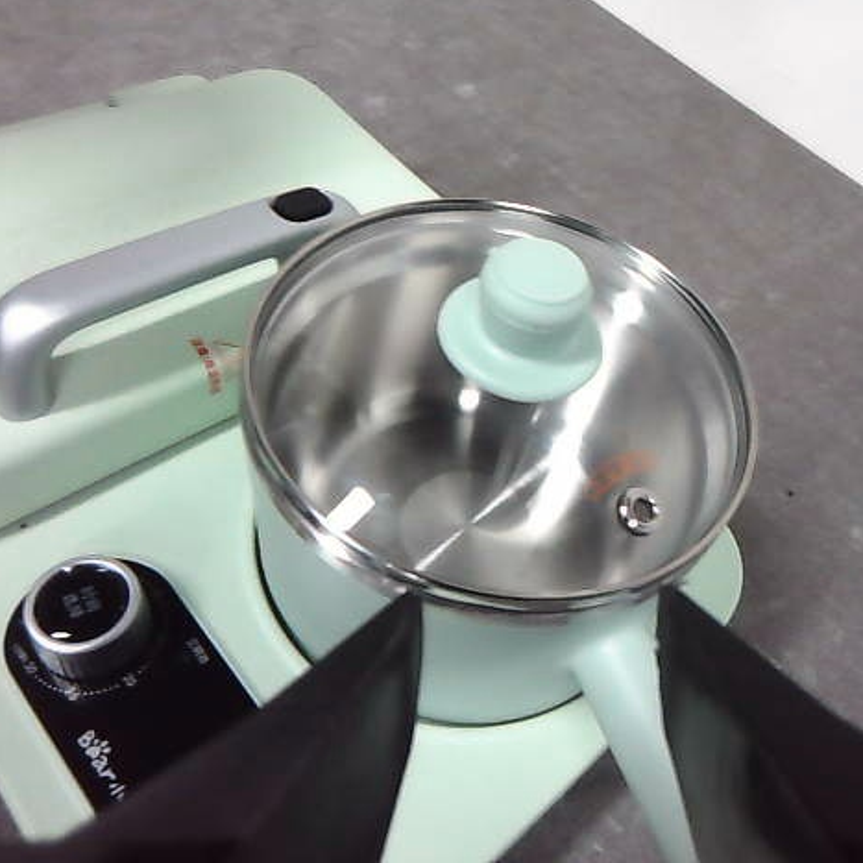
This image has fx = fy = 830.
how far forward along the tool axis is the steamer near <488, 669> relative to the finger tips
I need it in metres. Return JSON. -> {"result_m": 0.092}
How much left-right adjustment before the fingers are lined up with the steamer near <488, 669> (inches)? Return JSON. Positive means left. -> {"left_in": 0.6}
